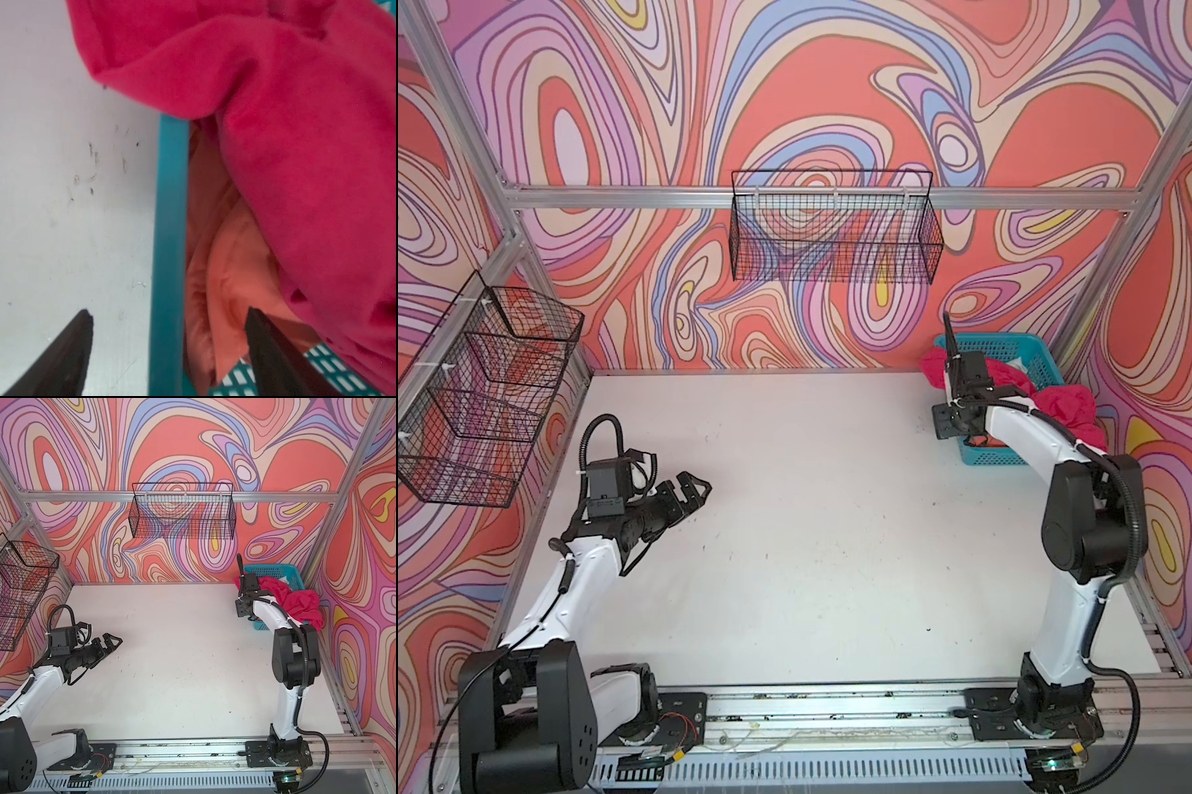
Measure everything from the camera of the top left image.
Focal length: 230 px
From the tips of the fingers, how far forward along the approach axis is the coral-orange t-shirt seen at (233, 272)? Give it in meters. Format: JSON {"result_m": 0.043}
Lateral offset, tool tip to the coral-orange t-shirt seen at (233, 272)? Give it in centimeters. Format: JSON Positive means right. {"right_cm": 4.3}
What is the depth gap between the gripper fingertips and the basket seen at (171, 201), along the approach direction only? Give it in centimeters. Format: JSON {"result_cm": 2.0}
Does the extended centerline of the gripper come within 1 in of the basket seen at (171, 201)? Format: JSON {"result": false}
